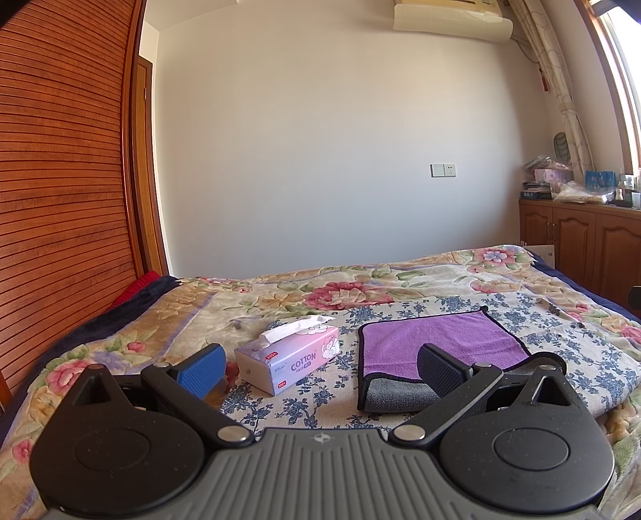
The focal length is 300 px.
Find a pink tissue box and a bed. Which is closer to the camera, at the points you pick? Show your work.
Pink tissue box: at (289, 360), depth ~ 42.5 cm
Bed: at (345, 292), depth ~ 94.7 cm
Depths: 42.5 < 94.7
Closer: pink tissue box
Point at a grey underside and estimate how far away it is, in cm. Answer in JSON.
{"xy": [397, 394], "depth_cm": 33.9}
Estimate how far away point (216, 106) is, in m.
1.691
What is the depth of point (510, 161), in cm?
168.3
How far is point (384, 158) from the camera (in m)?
1.753
